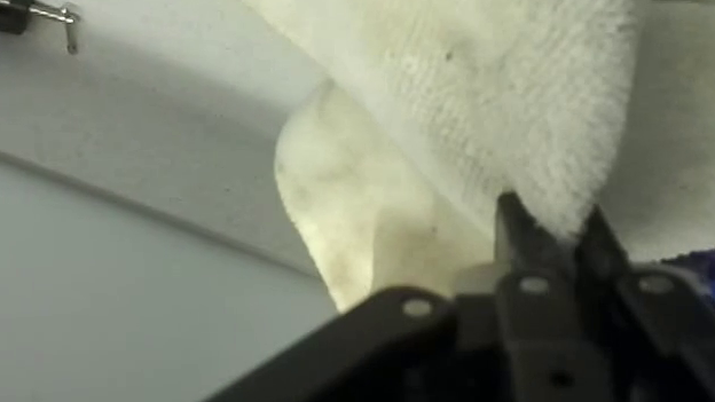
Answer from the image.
So how far away from us is point 179,222 in this picture? Answer in a sentence.
Answer:
From the look of it, point 179,222 is 64.6 cm from the camera.
I need to know which of point 583,75 and point 179,386 is farther from the camera. Answer in a sentence.
Answer:
As for point 583,75 and point 179,386, the farther away is point 179,386.
How much distance separates the camera from point 516,231? Tell me briefly.
Answer:
The camera is separated from point 516,231 by 15.0 cm.
How much depth separates point 587,115 from point 291,328? Answer in a sentence.
Answer:
The distance from the camera to point 291,328 exceeds that to point 587,115 by 48.8 cm.
How far back from the lens is point 242,265? Tell me briefly.
Answer:
The distance from the camera to point 242,265 is 64.7 cm.
Can you measure point 179,386 to point 291,328? Answer in a sentence.
Answer:
The real-world distance between point 179,386 and point 291,328 is approximately 9.2 cm.
